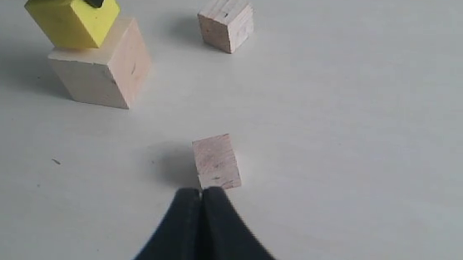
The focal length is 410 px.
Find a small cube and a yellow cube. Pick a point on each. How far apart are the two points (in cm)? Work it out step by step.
Small cube: pixel (225, 18), depth ≈ 49.8 cm
Yellow cube: pixel (70, 22), depth ≈ 41.8 cm
Offset in the image plane ≈ 16.5 cm
Depth offset = 49.8 − 41.8 = 8.0 cm
Distance = √(offset in the image plane² + depth offset²) = √(16.5² + 8.0²) = 18.3 cm
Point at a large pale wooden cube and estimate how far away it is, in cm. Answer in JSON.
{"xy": [105, 75], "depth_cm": 45.6}
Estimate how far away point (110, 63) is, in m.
0.45
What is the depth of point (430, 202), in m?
0.37
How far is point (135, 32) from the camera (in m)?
0.49
